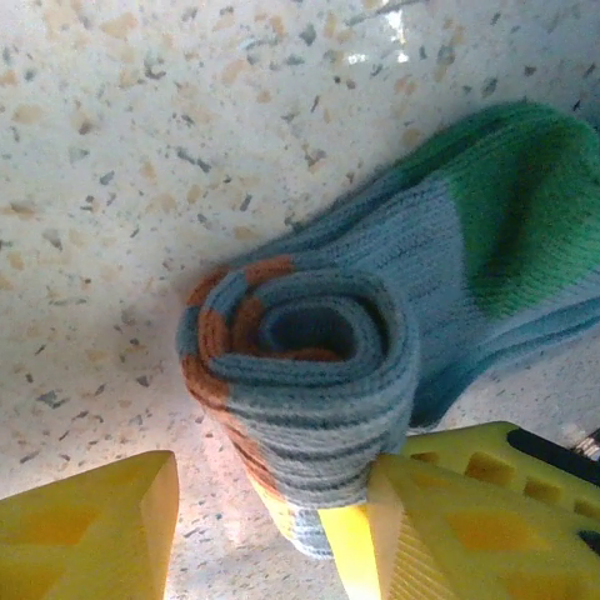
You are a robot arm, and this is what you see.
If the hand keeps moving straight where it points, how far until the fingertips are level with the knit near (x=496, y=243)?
roughly 2.8 centimeters
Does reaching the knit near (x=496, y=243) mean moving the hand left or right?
right
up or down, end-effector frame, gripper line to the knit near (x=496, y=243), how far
up: 3.8 centimeters
